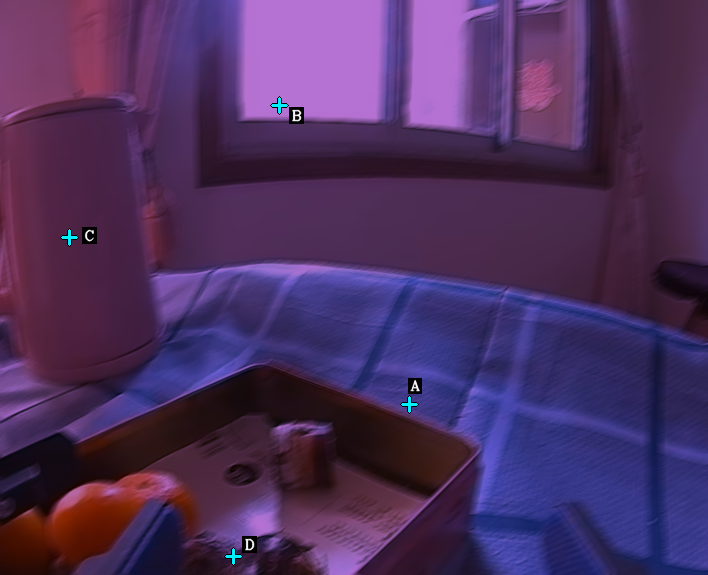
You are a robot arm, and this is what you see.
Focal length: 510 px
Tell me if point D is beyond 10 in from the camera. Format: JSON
{"estimate": false}
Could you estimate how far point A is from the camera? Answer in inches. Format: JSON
{"estimate_in": 12.6}
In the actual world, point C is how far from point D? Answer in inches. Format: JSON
{"estimate_in": 11.7}
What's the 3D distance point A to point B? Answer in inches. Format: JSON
{"estimate_in": 45.7}
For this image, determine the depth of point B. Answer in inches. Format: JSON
{"estimate_in": 51.2}
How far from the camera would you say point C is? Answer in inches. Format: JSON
{"estimate_in": 13.9}
